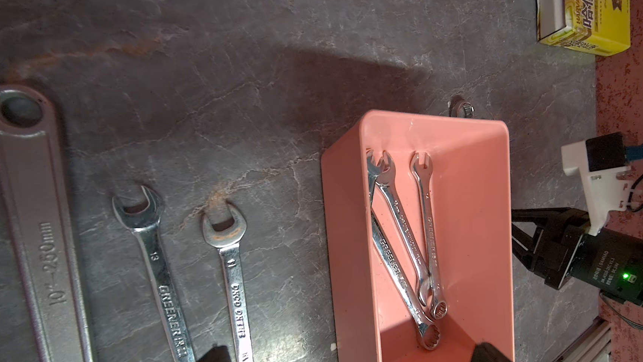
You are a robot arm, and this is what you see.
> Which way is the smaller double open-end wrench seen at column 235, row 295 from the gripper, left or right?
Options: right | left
left
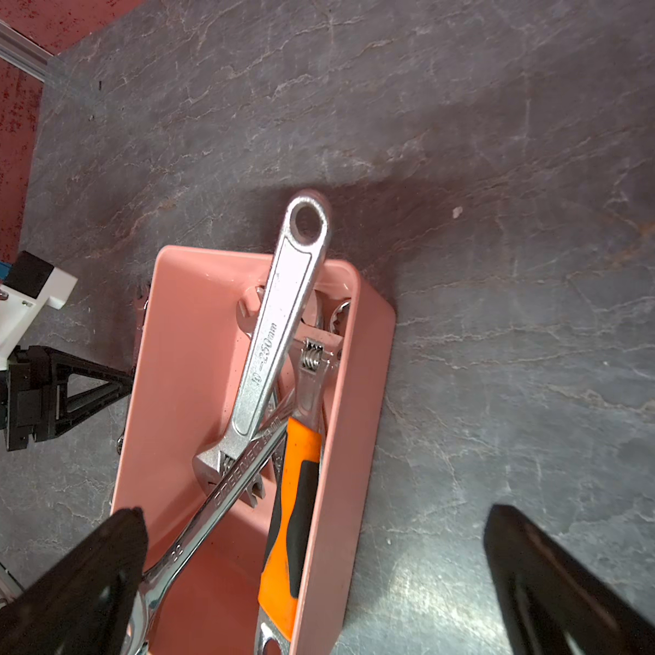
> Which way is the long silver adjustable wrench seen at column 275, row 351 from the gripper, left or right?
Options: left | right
left
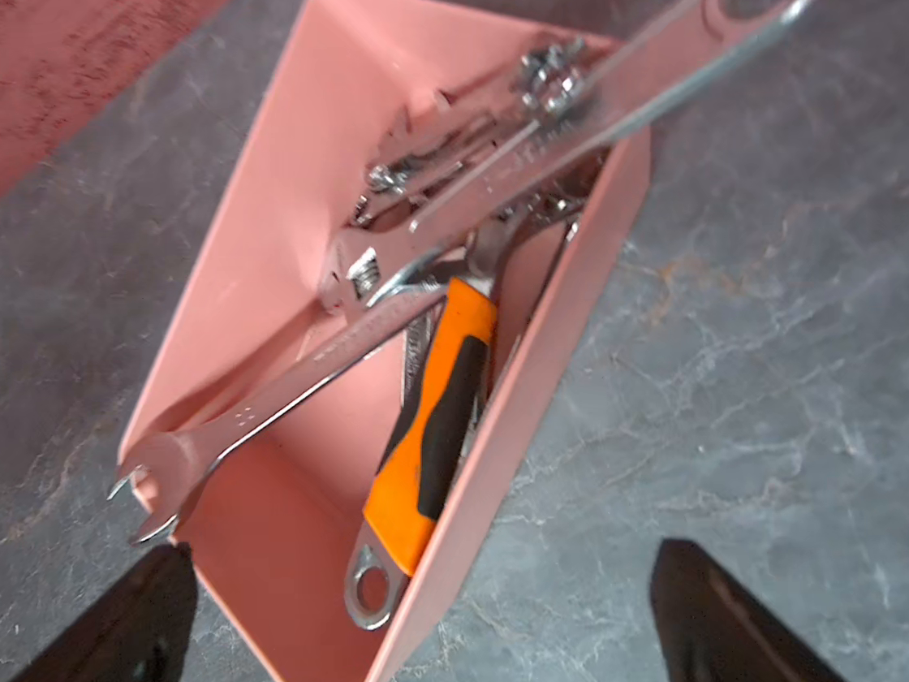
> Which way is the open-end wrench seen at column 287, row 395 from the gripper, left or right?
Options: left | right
left
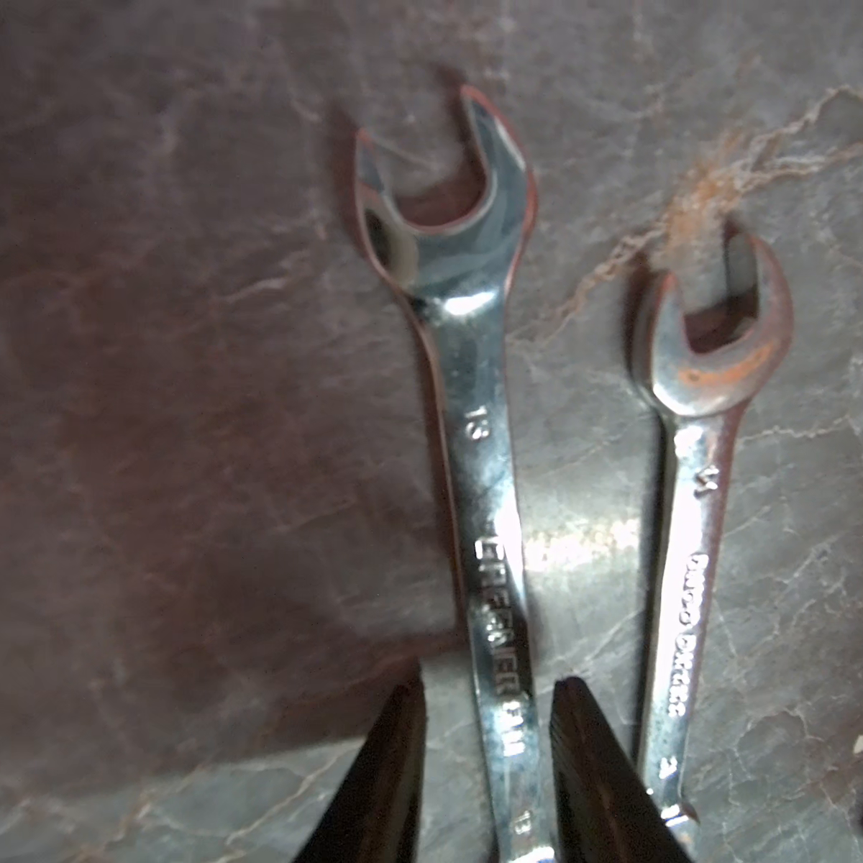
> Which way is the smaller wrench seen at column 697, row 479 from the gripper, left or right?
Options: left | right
right
